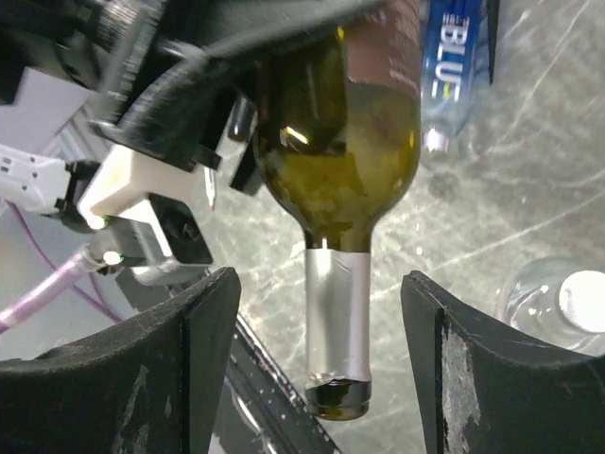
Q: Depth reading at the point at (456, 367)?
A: around 7.8 cm
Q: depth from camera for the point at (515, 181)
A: around 45.5 cm
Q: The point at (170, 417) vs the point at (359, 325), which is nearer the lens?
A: the point at (170, 417)
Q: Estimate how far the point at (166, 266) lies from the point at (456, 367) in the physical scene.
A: around 15.6 cm
